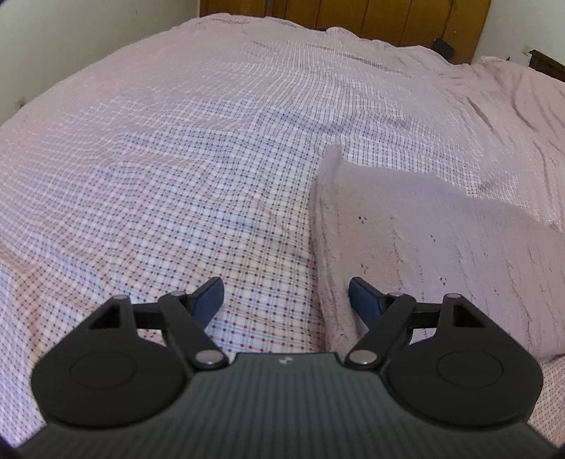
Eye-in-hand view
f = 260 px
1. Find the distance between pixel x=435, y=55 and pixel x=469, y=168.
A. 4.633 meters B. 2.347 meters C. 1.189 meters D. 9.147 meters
C
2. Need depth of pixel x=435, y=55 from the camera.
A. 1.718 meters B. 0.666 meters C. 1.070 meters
C
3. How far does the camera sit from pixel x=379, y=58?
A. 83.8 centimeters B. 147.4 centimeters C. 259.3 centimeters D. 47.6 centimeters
A
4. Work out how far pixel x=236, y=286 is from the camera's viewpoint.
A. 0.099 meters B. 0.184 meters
B
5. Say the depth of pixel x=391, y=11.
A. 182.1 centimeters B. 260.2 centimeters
A
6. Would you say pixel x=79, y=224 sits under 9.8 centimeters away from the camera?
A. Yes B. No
B
